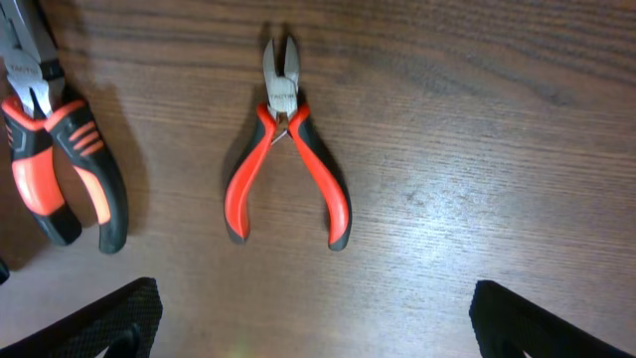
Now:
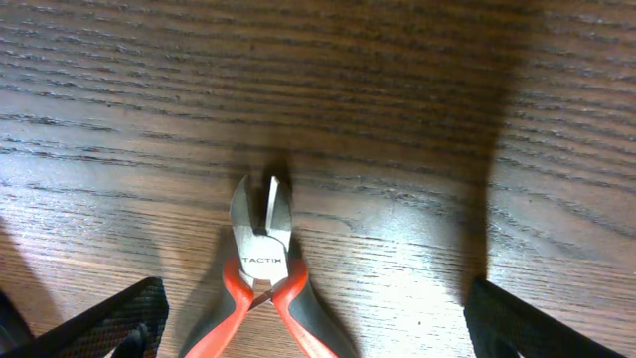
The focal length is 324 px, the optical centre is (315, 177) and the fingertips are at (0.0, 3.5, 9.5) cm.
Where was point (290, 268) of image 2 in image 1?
[299, 104]
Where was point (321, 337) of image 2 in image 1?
[319, 157]
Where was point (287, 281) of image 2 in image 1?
[297, 111]
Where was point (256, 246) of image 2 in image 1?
[278, 85]
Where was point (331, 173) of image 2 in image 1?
[323, 40]
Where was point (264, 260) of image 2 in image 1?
[283, 96]
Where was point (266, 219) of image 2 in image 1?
[284, 65]
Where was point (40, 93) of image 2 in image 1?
out of view
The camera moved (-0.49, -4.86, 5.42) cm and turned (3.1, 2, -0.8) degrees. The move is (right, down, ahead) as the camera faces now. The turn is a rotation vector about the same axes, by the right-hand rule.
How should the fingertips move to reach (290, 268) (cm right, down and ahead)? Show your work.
In image 1: (299, 104)
Lens distortion: small
With the camera's turn undone = (299, 104) rotated by (-3.1, -2, 0.8) degrees = (289, 122)
Disparity in y = 122 − 268 = -146 px
Pixels from centre = 122 − 177 = -55 px
Depth = (focal length × move down − pixels from centre × move ahead) ÷ disparity = (324 × (-4.86) − (-55) × 5.42) ÷ (-146) = (-1574.64 − (-298.1)) ÷ (-146) = -1276.54 ÷ (-146) = 8.7 cm
Right of the camera = (x − centre x) × depth ÷ focal length = (290 − 315) × 8.7 ÷ 324 = -0.7 cm
Down from the camera = (y − centre y) × depth ÷ focal length = (268 − 177) × 8.7 ÷ 324 = 2.4 cm
From the fingertips = (right, down, depth) − fingertips = (-0.7, 2.4, 8.7) − (0.0, 3.5, 9.5) = (-0.7, -1.1, -0.8) cm
Between the fingers? maybe
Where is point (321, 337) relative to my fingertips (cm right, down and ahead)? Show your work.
In image 1: (319, 157)
Lens distortion: small
With the camera's turn undone = (319, 157) rotated by (-3.1, -2, 0.8) degrees = (308, 175)
Disparity in y = 175 − 337 = -162 px
Pixels from centre = 175 − 177 = -2 px
Depth = (focal length × move down − pixels from centre × move ahead) ÷ disparity = (324 × (-4.86) − (-2) × 5.42) ÷ (-162) = (-1574.64 − (-10.84)) ÷ (-162) = -1563.8 ÷ (-162) = 9.7 cm
Right of the camera = (x − centre x) × depth ÷ focal length = (321 − 315) × 9.7 ÷ 324 = 0.2 cm
Down from the camera = (y − centre y) × depth ÷ focal length = (337 − 177) × 9.7 ÷ 324 = 4.8 cm
From the fingertips = (right, down, depth) − fingertips = (0.2, 4.8, 9.7) − (0.0, 3.5, 9.5) = (0.2, 1.3, 0.2) cm
Between the fingers? maybe
